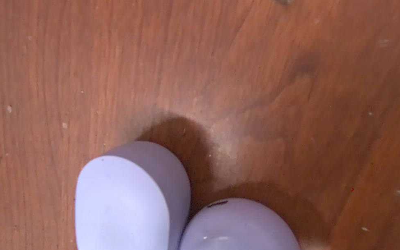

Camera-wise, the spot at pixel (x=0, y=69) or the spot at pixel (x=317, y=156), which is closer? spot at pixel (x=317, y=156)
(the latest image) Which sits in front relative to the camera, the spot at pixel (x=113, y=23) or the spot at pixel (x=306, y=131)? spot at pixel (x=306, y=131)
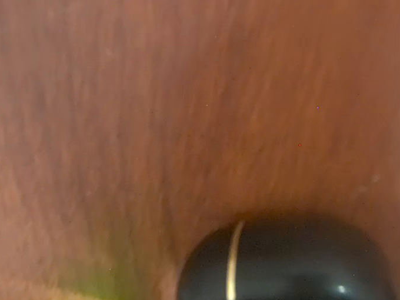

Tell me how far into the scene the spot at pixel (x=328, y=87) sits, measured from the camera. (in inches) 2.6
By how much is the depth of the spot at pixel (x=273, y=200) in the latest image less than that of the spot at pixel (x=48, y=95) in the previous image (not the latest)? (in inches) 2.1
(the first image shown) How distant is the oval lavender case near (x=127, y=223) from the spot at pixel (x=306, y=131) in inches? 2.8
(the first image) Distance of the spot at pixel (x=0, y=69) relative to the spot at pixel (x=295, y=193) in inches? 5.5
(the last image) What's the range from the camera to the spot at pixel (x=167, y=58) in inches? 2.9
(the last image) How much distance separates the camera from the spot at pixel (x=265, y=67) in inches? 2.7
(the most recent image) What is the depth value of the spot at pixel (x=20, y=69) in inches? 3.3
